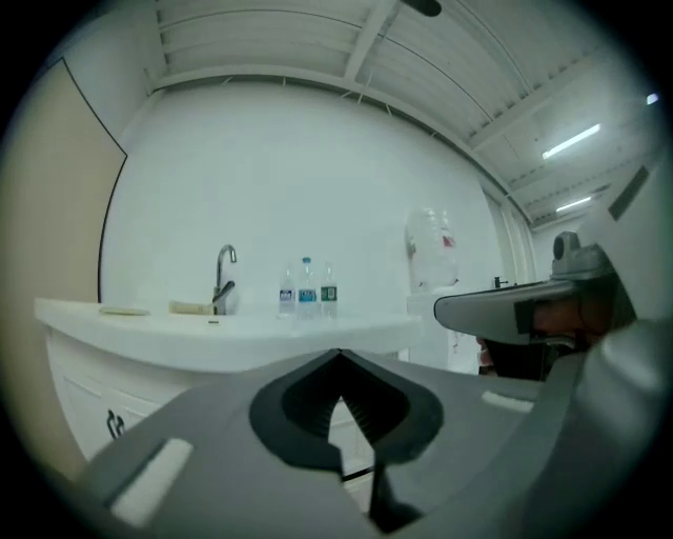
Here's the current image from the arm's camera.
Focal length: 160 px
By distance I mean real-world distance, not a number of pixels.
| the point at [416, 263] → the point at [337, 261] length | 44.6 centimeters |
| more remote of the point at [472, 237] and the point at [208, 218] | the point at [472, 237] |
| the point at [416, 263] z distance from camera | 82.6 centimeters |
